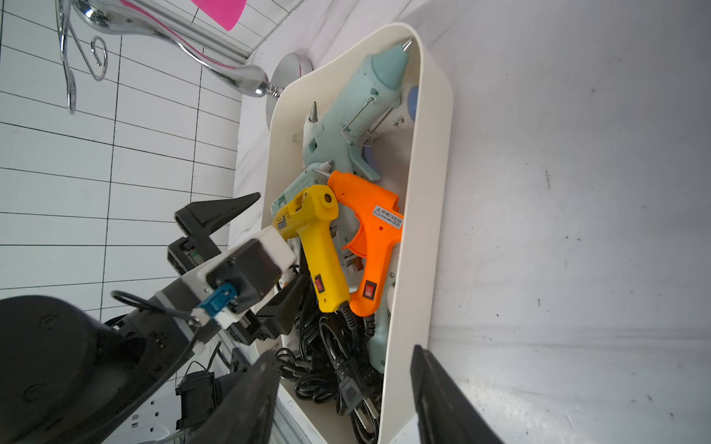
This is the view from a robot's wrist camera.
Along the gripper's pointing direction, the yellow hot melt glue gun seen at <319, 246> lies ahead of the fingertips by 4.6in.
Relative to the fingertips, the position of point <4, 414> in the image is lower.
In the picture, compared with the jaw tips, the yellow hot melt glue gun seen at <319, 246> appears higher.
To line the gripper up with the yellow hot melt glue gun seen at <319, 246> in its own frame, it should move 0.9in to the left and 0.9in down.
